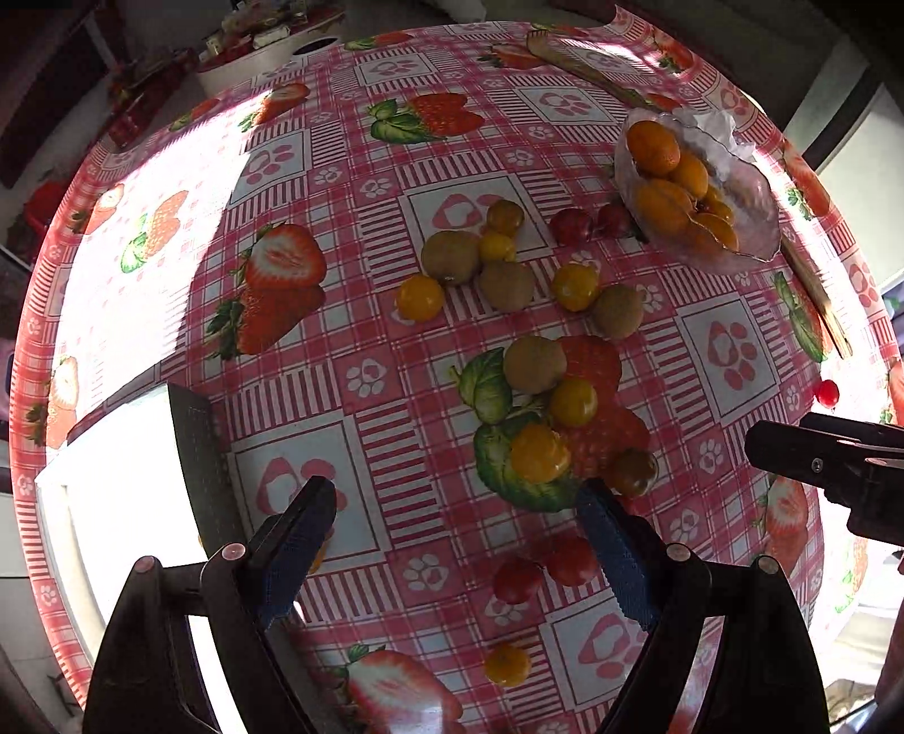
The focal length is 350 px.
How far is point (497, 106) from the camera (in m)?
0.214
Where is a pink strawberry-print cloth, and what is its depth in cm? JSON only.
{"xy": [353, 398], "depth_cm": 15.7}
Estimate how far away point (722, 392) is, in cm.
15.5
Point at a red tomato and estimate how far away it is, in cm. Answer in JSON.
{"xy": [519, 577], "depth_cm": 12.5}
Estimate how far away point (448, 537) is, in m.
0.142
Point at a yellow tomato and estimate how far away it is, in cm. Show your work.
Location: (541, 457)
Edge pixels: (519, 475), (559, 435)
Apparent size = sqrt((559 - 519)**2 + (475 - 435)**2) = 57 px
Actual size ~ 2.2 cm
Depth = focal length * actual size / apparent size = 350 * 2.2 / 57 = 13.5 cm
